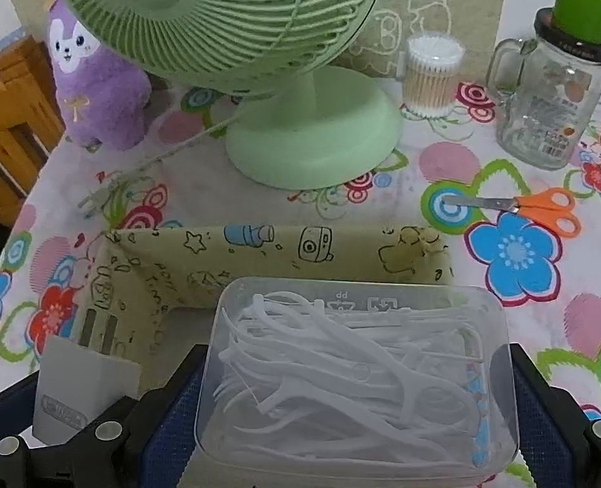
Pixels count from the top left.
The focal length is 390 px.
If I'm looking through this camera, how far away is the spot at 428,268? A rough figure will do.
18 centimetres

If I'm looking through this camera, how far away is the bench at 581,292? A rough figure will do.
25 centimetres

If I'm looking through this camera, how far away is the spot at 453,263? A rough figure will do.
28 centimetres

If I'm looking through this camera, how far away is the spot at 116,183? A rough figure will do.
38 centimetres

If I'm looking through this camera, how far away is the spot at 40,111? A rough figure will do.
44 centimetres

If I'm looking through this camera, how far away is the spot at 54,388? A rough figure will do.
13 centimetres

